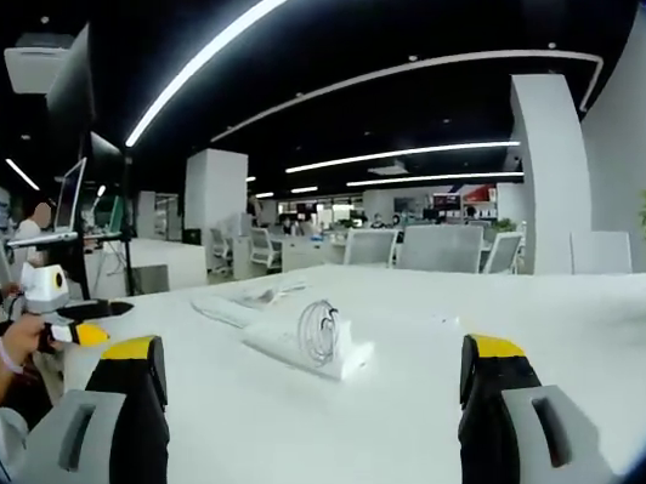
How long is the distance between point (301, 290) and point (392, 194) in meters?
4.26

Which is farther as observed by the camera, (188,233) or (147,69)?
(188,233)

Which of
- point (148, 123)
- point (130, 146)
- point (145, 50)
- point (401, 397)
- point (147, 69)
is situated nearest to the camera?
point (401, 397)

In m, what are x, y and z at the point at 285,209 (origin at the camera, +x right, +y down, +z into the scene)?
(-0.749, -0.663, 5.122)

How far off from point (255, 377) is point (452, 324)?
40.0 cm

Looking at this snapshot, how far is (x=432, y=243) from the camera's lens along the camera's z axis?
4.033ft

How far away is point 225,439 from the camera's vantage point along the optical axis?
17.9 cm

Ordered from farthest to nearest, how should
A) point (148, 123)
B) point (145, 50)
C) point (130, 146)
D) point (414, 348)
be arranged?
point (130, 146) → point (148, 123) → point (145, 50) → point (414, 348)

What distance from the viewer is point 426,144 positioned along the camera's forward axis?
409.4 centimetres

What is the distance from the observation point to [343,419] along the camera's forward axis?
229 mm

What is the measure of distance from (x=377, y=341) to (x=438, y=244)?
933 millimetres

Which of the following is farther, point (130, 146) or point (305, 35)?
point (130, 146)

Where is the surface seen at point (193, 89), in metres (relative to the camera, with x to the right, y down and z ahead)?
(-1.694, -1.999, 2.613)

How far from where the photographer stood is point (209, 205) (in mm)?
4280

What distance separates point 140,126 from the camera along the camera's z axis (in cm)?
290.1

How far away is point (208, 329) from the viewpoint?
0.46 metres

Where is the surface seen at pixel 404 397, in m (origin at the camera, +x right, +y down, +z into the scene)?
(0.102, 0.193, 0.264)

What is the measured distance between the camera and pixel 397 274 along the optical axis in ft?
3.30

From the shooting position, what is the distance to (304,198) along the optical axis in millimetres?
5065

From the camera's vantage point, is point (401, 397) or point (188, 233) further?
point (188, 233)

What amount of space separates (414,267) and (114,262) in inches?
80.77

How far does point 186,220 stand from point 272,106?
2853 mm

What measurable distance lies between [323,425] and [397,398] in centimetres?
9.9
